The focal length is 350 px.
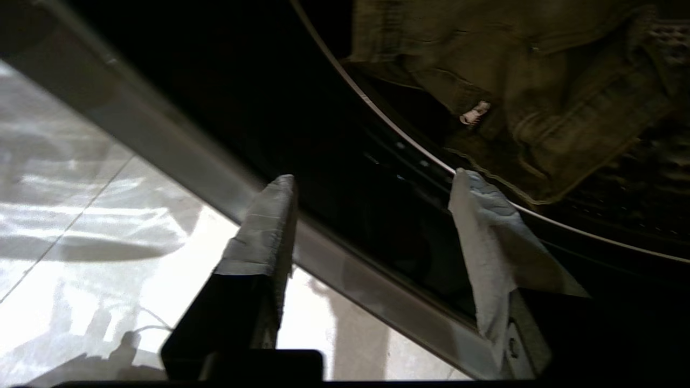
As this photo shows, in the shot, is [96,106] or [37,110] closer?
[96,106]

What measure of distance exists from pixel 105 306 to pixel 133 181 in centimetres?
21.0

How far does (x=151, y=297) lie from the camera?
1.889ft

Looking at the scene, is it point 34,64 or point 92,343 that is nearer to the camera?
point 34,64

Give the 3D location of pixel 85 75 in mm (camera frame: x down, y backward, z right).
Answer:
(-70, -205, -156)

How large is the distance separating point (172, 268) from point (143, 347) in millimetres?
132

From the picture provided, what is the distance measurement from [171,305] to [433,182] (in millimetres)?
510

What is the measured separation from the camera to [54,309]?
0.555m

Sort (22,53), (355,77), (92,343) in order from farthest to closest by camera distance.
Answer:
(92,343) > (355,77) > (22,53)

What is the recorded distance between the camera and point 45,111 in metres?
0.596

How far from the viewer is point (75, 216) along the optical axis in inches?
22.77

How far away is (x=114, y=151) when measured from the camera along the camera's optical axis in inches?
23.71

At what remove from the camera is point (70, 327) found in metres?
0.554

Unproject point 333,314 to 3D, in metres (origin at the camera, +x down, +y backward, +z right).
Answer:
(0.212, -0.609, -0.026)

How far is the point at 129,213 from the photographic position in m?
0.590

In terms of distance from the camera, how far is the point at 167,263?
587 millimetres

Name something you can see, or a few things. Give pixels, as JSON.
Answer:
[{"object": "laundry", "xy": [529, 97]}]

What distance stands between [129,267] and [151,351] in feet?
0.469
